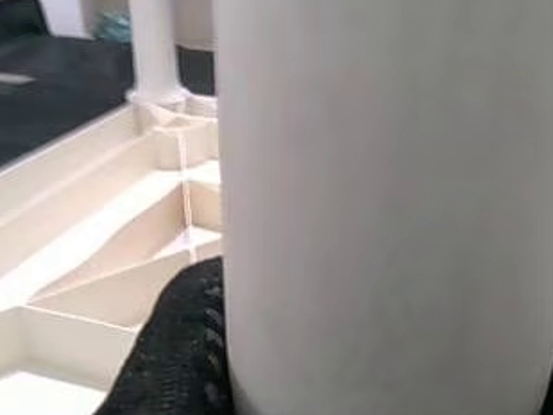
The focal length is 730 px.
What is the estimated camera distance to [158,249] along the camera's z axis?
47.1 centimetres

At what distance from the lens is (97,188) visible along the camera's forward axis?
1.695 feet

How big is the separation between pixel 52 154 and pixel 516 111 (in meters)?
0.48

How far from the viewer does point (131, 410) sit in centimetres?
6.2

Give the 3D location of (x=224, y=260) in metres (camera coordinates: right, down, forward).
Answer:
(-0.005, 0.005, 0.066)

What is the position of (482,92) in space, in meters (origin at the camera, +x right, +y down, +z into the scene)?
(0.015, -0.008, 0.052)

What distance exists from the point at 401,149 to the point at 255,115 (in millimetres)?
12

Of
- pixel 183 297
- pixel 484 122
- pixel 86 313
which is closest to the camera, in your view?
pixel 484 122

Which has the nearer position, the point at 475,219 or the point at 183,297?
the point at 475,219

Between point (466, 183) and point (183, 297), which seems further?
point (183, 297)

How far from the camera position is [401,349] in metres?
0.06

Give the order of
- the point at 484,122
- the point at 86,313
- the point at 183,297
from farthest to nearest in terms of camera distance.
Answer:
1. the point at 86,313
2. the point at 183,297
3. the point at 484,122

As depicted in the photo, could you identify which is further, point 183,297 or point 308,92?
point 183,297

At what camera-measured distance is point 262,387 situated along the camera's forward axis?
6.4cm

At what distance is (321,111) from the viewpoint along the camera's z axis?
5.4cm

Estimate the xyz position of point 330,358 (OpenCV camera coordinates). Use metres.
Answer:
(0.004, 0.012, 0.058)

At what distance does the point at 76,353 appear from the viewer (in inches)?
13.39

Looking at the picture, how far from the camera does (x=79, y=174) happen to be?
520 millimetres

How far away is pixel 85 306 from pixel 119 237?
89 mm

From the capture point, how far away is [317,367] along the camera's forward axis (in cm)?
5.9
